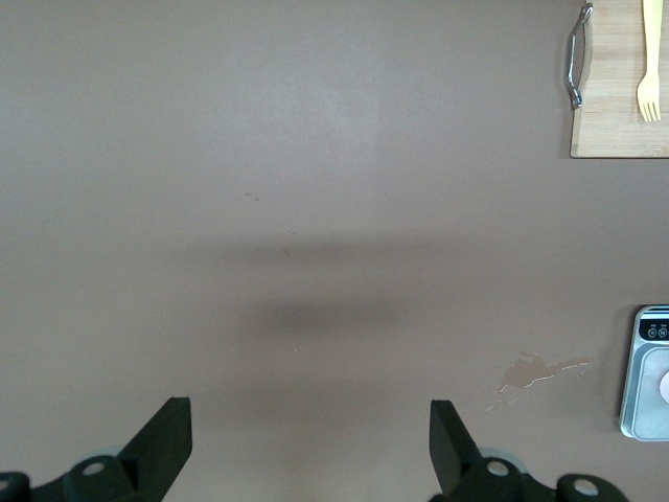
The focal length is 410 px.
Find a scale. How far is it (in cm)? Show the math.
Position in the image: (648, 371)
Opposite edges: (644, 306), (644, 441)
Apparent size = 441 - 306 = 135 px
Physical size ~ 19.7 cm
Distance = focal length * physical size / apparent size = 410 * 19.7 / 135 = 59.8 cm
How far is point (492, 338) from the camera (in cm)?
57.4
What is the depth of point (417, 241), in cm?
54.1
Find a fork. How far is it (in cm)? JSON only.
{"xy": [650, 63], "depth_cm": 48.5}
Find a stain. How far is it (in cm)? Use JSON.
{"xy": [534, 371], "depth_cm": 58.6}
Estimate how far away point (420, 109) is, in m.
0.505
